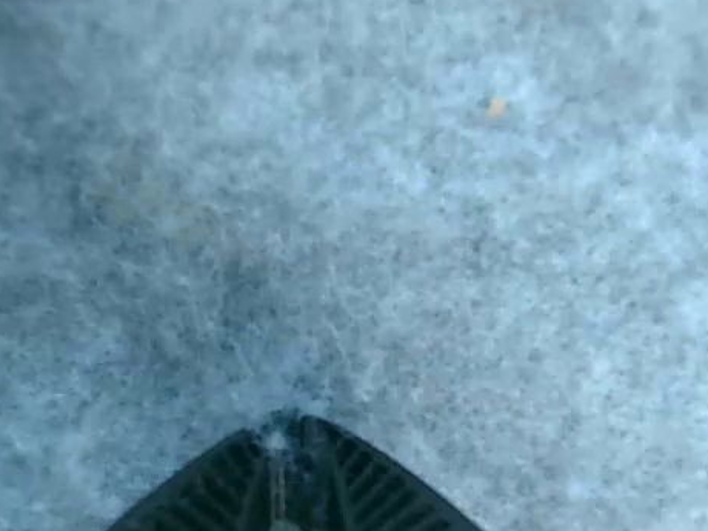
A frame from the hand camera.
<question>how far between the surface at (134, 397) and the surface at (285, 59)
No need to be exact.</question>
<answer>62 mm</answer>
<question>At what distance from the camera does the surface at (134, 397) appear? No need to be exact.</question>
<answer>118 mm</answer>
<question>Checking: how far is the surface at (150, 433) from my camera right now? No need to be exact.</question>
<answer>118 mm</answer>
<question>Distance of the surface at (331, 327) from the lens? No need to be exact.</question>
<answer>116 mm</answer>
<question>What is the depth value of the surface at (665, 159)? No need to be exact.</question>
<answer>114 mm</answer>
<question>In this picture, how far from the camera is the surface at (39, 225)? No need to be exact.</question>
<answer>116 mm</answer>
<question>How far away from the viewer does the surface at (291, 273) sit? No need to be exact.</question>
<answer>115 mm</answer>
<question>Estimate the distance between the camera and the surface at (285, 59). No need to be exact.</question>
<answer>113 mm</answer>
